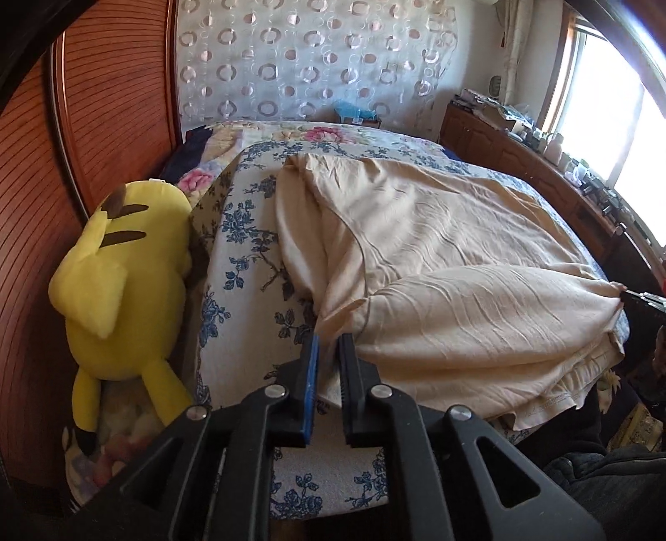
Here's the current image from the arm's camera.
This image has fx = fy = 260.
foreground pick, the blue-flowered white blanket at x=246, y=266 vs the yellow plush toy at x=121, y=266	The blue-flowered white blanket.
the spot at x=243, y=481 camera depth	4 centimetres.
nearest pick (the spot at x=233, y=217, the spot at x=216, y=330)	The spot at x=216, y=330.
the large beige cloth at x=450, y=258 or the spot at x=188, y=88 in front	The large beige cloth at x=450, y=258.
